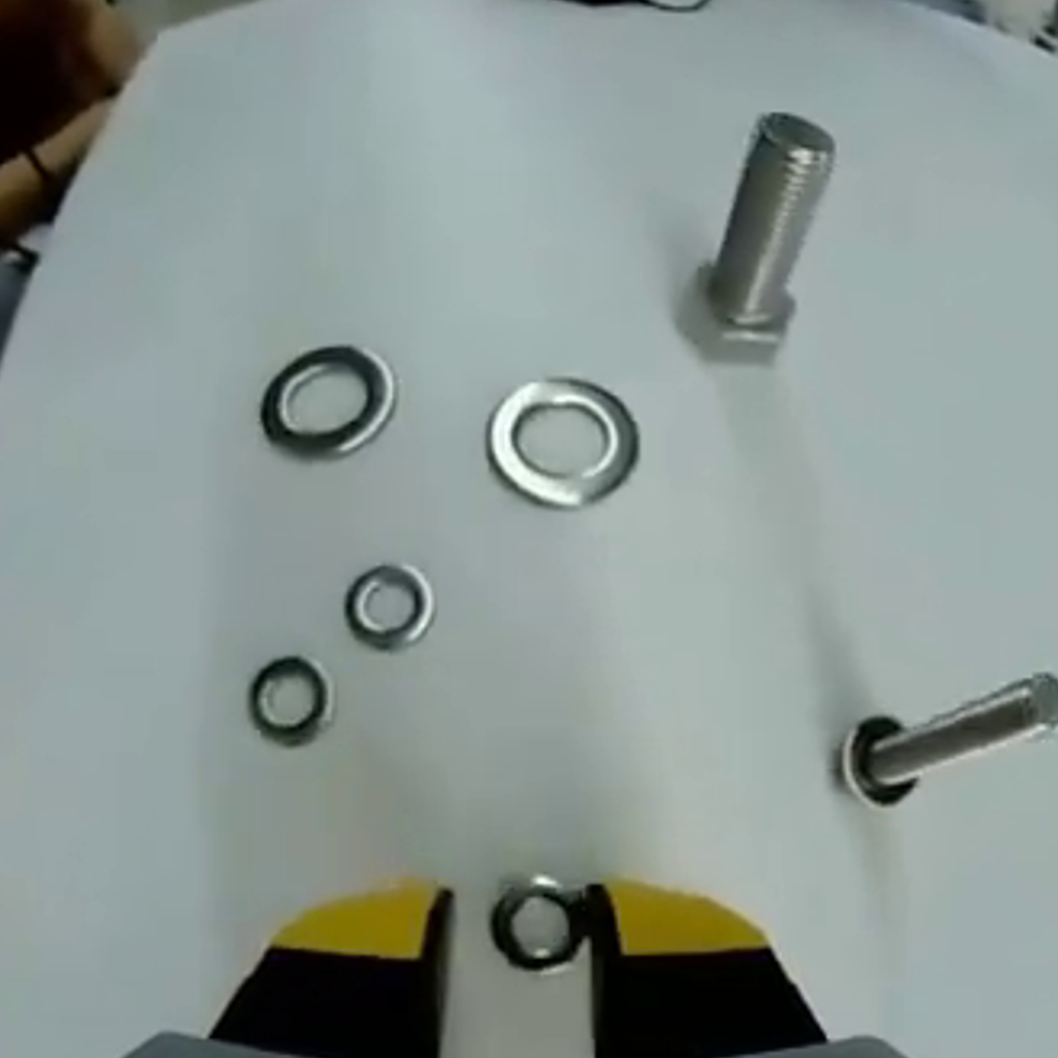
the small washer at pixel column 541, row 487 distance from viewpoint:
156 mm
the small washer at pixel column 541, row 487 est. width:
35 mm
